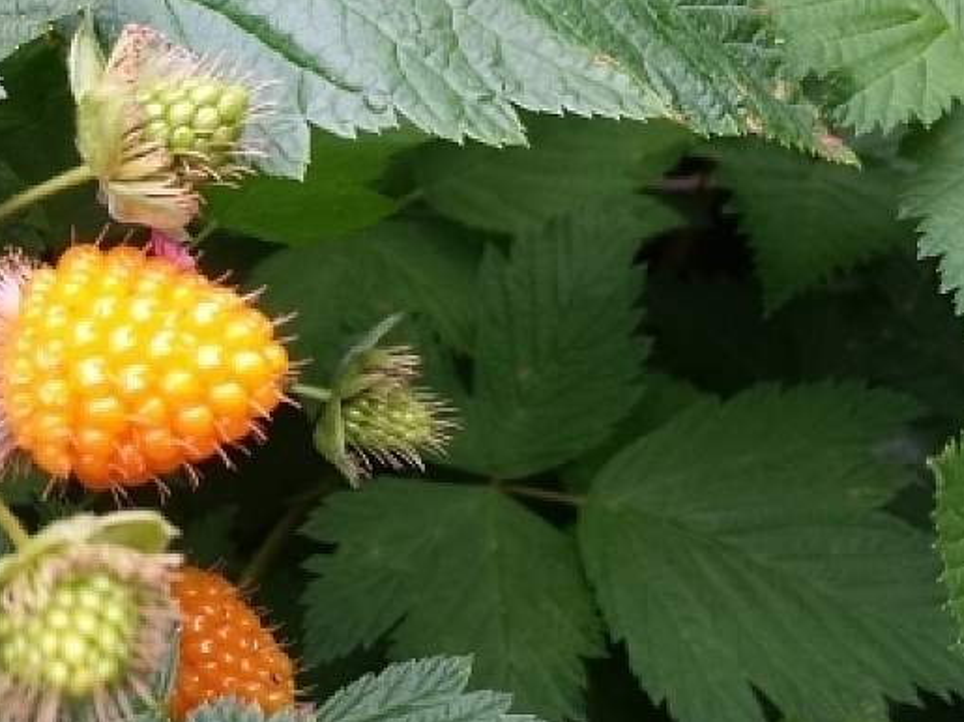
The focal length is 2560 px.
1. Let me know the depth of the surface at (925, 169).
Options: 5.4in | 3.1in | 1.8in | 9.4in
9.4in
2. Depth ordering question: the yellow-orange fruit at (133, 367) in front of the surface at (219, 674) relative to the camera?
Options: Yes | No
Yes
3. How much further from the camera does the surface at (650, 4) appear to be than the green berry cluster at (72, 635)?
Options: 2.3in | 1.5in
1.5in
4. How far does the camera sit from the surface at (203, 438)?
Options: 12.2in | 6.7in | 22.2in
6.7in
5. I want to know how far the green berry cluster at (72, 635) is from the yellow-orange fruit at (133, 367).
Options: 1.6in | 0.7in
0.7in
